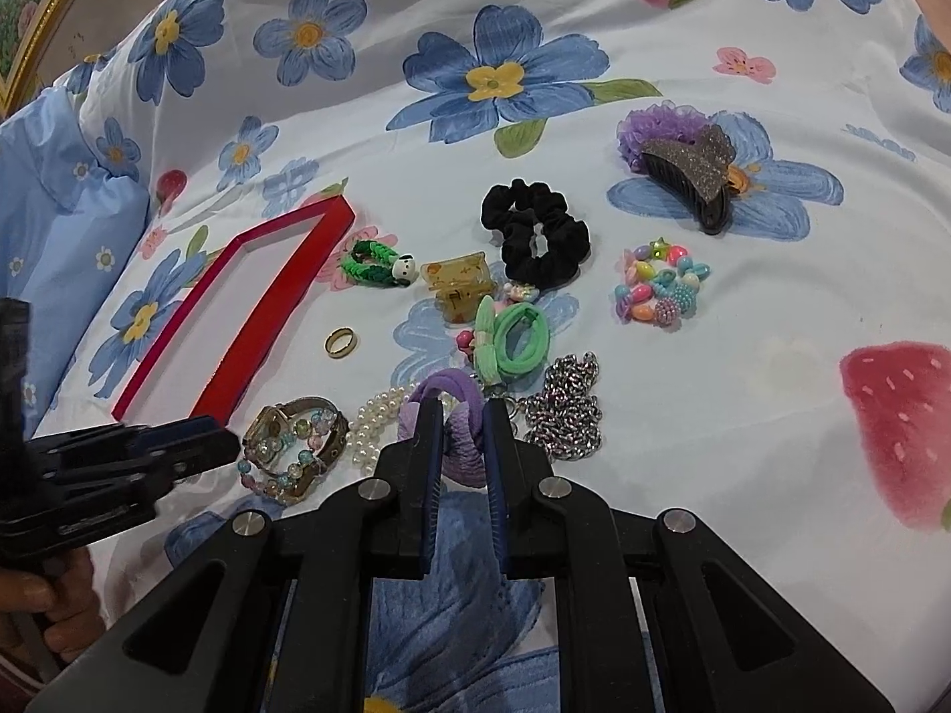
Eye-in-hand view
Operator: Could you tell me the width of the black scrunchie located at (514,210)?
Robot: Probably around 5 centimeters.
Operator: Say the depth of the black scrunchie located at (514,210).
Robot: Around 28 centimeters.
